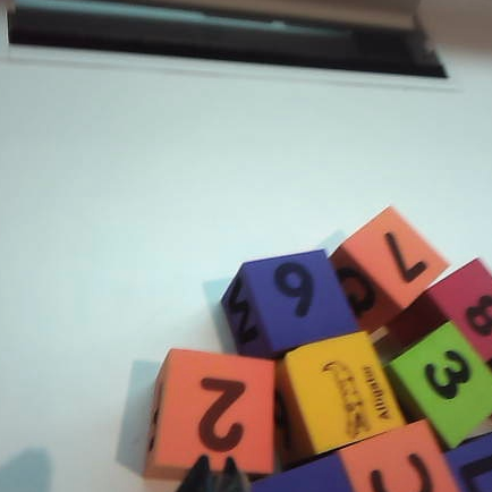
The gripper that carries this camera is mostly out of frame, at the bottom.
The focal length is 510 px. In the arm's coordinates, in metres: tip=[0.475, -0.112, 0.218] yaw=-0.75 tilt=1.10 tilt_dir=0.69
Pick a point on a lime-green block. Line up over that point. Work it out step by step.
Lime-green block: pixel (442, 380)
Going straight down, the gripper lands: below the image
Gap right in the image ≈ 0.137 m
Gap up in the image ≈ 0.081 m
Image right, in the arm's axes = (cos(yaw), sin(yaw)) = (cos(-0.75), sin(-0.75)) = (0.732, -0.682)
Image up, in the arm's axes = (-sin(yaw), cos(yaw)) = (0.682, 0.732)
Move = gap right · image right + gap up · image up = 0.137 · (0.732, -0.682) + 0.081 · (0.682, 0.732) = (0.156, -0.034) m
Goal = tip + move = (0.475, -0.112) + (0.156, -0.034) = (0.631, -0.146) m
Length of the move = √(0.156² + (-0.034)²) = 0.160 m
Already lined up (within 0.02 m)? 0.160 ≥ 0.02, so no
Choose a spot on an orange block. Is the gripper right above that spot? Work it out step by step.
Orange block: pixel (397, 468)
Going straight down, the gripper lands: below the image
Gap right in the image ≈ 0.105 m
Gap up in the image ≈ 0.035 m
Image right, in the arm's axes = (cos(yaw), sin(yaw)) = (cos(-0.75), sin(-0.75)) = (0.732, -0.682)
Image up, in the arm's axes = (-sin(yaw), cos(yaw)) = (0.682, 0.732)
Move = gap right · image right + gap up · image up = 0.105 · (0.732, -0.682) + 0.035 · (0.682, 0.732) = (0.101, -0.046) m
Goal = tip + move = (0.475, -0.112) + (0.101, -0.046) = (0.576, -0.158) m
Length of the move = √(0.101² + (-0.046)²) = 0.111 m
Lined up (within 0.02 m)? 0.111 ≥ 0.02, so no
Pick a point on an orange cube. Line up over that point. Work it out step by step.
Orange cube: pixel (387, 264)
Going straight down, the gripper lands: below the image
Gap right in the image ≈ 0.111 m
Gap up in the image ≈ 0.146 m
Image right, in the arm's axes = (cos(yaw), sin(yaw)) = (cos(-0.75), sin(-0.75)) = (0.732, -0.682)
Image up, in the arm's axes = (-sin(yaw), cos(yaw)) = (0.682, 0.732)
Move = gap right · image right + gap up · image up = 0.111 · (0.732, -0.682) + 0.146 · (0.682, 0.732) = (0.181, 0.031) m
Goal = tip + move = (0.475, -0.112) + (0.181, 0.031) = (0.656, -0.081) m
Length of the move = √(0.181² + 0.031²) = 0.184 m
Already lined up (within 0.02 m)? 0.184 ≥ 0.02, so no
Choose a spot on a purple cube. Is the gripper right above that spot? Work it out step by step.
Purple cube: pixel (283, 303)
Going straight down, the gripper lands: below the image
Gap right in the image ≈ 0.050 m
Gap up in the image ≈ 0.111 m
Image right, in the arm's axes = (cos(yaw), sin(yaw)) = (cos(-0.75), sin(-0.75)) = (0.732, -0.682)
Image up, in the arm's axes = (-sin(yaw), cos(yaw)) = (0.682, 0.732)
Move = gap right · image right + gap up · image up = 0.050 · (0.732, -0.682) + 0.111 · (0.682, 0.732) = (0.112, 0.047) m
Goal = tip + move = (0.475, -0.112) + (0.112, 0.047) = (0.587, -0.065) m
Length of the move = √(0.112² + 0.047²) = 0.121 m
Lined up (within 0.02 m)? 0.121 ≥ 0.02, so no
